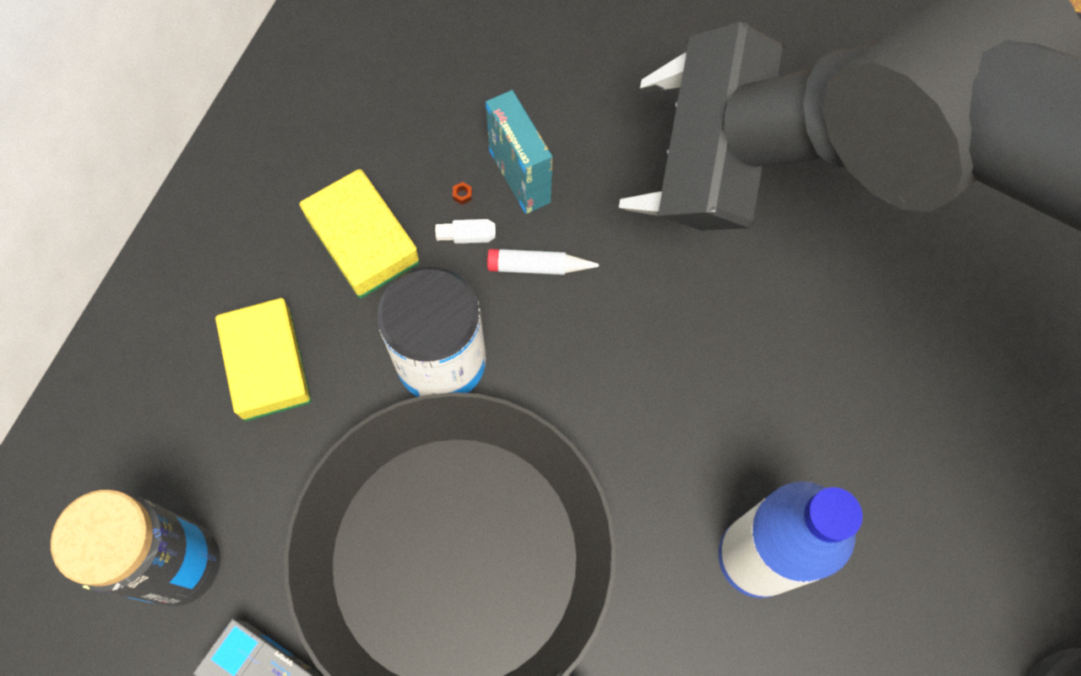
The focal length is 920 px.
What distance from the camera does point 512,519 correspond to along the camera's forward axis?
2.360 feet

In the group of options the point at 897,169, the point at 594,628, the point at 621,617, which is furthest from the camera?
the point at 621,617

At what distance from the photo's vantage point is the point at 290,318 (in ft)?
2.523

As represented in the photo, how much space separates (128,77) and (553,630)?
697 millimetres

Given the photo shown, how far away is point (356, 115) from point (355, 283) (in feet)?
0.606

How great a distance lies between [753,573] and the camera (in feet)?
2.085

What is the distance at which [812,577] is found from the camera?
576mm

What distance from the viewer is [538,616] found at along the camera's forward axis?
2.278ft

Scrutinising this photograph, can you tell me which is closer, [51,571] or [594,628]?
[594,628]

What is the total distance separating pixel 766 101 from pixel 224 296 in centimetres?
47.6

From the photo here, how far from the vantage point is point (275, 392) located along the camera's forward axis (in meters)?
0.728

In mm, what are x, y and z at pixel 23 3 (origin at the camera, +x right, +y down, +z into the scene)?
(-436, -282, 780)

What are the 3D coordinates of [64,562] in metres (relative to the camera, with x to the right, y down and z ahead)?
(-0.290, 0.137, 0.564)

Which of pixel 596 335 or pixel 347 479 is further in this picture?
pixel 596 335

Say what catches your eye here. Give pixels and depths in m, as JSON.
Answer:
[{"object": "pan", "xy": [450, 545], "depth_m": 0.712}, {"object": "can", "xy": [433, 331], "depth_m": 0.660}]

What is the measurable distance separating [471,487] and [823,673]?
29.8cm

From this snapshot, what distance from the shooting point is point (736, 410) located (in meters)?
0.756

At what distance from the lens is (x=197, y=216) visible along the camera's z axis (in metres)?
0.813
